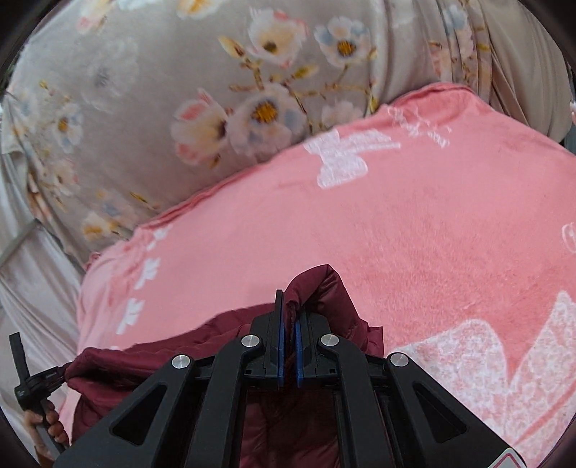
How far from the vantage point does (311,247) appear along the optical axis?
320 mm

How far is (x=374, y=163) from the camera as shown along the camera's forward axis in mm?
399

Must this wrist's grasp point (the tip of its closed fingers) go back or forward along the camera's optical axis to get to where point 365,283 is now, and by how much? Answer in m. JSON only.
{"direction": "forward", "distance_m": 0.106}

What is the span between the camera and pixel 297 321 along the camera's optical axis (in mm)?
95

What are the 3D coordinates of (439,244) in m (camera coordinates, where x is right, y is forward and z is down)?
(0.174, 0.217, 0.002)

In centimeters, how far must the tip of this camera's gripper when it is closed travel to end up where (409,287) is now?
14.3

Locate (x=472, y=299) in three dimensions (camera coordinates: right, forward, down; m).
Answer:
(0.173, 0.154, 0.054)

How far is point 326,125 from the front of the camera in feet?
1.949

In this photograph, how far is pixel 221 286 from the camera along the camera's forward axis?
358mm

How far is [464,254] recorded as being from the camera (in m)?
0.190

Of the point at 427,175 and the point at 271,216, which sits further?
the point at 271,216

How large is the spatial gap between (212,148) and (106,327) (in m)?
0.608

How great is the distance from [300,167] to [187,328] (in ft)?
1.397

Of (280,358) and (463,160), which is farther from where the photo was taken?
(463,160)

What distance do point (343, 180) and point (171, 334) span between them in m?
0.422

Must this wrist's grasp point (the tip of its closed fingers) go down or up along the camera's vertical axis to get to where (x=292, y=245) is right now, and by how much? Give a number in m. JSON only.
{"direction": "up", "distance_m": 0.032}

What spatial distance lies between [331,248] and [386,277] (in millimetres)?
94

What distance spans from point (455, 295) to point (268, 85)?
58.1cm

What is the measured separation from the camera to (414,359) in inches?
5.92

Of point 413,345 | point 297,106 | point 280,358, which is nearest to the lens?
point 280,358

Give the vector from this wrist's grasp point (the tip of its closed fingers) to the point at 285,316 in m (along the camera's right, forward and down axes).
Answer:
(-0.003, -0.035, -0.004)

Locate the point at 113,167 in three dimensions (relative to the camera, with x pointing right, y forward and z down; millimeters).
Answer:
(-530, 490, -226)

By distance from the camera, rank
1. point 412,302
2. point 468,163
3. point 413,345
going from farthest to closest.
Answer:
1. point 468,163
2. point 412,302
3. point 413,345

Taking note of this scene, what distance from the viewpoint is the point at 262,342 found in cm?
7.6

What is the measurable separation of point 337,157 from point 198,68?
0.405m

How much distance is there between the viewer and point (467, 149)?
0.304 m

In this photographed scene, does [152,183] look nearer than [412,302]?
No
